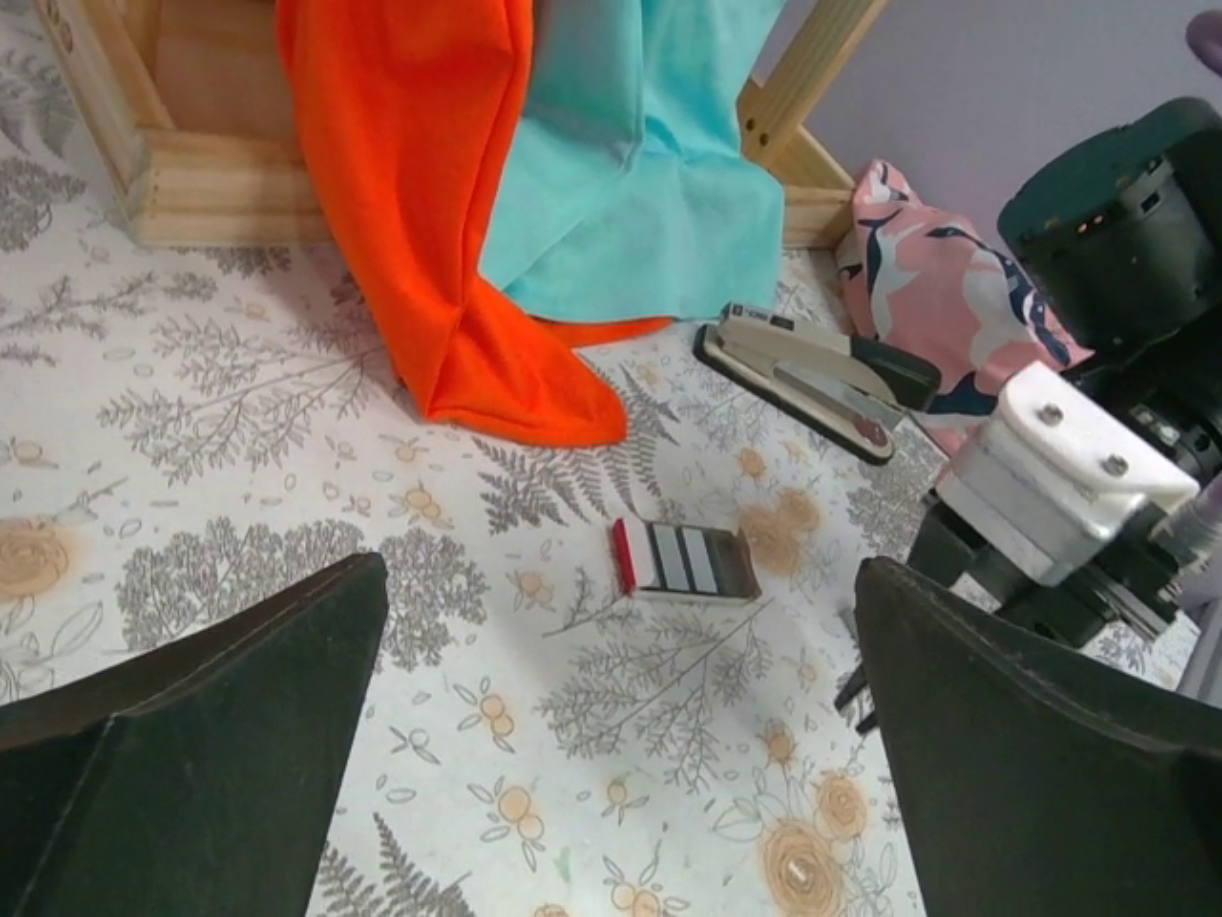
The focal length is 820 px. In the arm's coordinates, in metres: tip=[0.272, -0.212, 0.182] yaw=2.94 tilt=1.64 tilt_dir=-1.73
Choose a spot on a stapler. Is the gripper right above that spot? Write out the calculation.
Stapler: at (841, 381)
Spot straight below the gripper: (366, 866)
Gap right in the image ≈ 0.218 m
Gap up in the image ≈ 0.316 m
Image right, in the arm's axes = (cos(yaw), sin(yaw)) = (cos(2.94), sin(2.94)) = (-0.980, 0.200)
Image up, in the arm's axes = (-sin(yaw), cos(yaw)) = (-0.200, -0.980)
Move = gap right × image right + gap up × image up = 0.218 × (-0.980, 0.200) + 0.316 × (-0.200, -0.980) = (-0.277, -0.266) m
New position = tip + move = (0.272, -0.212) + (-0.277, -0.266) = (-0.005, -0.478) m
Length of the move = √((-0.277)² + (-0.266)²) = 0.384 m
Lined up (within 0.02 m)? 0.384 ≥ 0.02, so no
